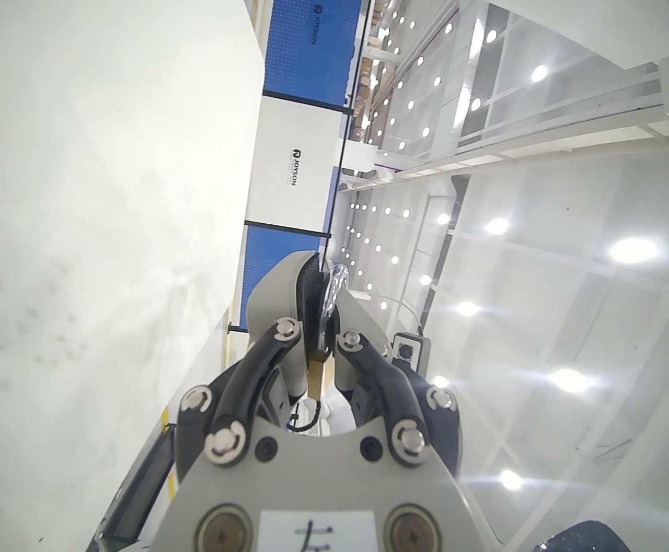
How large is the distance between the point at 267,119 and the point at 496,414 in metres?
7.146

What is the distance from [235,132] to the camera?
0.447 metres

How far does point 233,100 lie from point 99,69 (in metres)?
0.304

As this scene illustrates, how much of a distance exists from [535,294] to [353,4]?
5.642 metres

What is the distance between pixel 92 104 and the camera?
0.484 feet

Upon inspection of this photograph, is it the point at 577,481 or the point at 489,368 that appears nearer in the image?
the point at 577,481

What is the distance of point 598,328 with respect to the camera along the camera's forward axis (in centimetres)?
378.8

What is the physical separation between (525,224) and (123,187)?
6742mm

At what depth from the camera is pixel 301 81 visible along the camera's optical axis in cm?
272.9

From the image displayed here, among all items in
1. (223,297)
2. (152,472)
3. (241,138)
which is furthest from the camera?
(152,472)

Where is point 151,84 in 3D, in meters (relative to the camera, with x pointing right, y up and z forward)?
(-0.149, 0.164, 0.200)

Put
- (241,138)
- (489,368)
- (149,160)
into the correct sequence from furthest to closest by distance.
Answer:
(489,368) → (241,138) → (149,160)

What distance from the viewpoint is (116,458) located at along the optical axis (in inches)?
9.87

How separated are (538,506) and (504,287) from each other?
14.402 feet

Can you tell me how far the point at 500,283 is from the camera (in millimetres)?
5596

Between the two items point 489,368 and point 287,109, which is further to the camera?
point 489,368

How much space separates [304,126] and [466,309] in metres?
5.905

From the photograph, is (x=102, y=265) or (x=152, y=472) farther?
(x=152, y=472)

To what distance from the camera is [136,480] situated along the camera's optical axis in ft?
5.514

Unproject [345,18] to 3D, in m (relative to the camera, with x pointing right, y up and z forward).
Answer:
(0.215, 2.830, 2.554)

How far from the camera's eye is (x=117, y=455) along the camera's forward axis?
25.3cm

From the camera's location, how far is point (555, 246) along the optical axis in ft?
14.959

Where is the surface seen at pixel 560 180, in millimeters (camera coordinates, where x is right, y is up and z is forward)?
(4520, 1860, 4514)
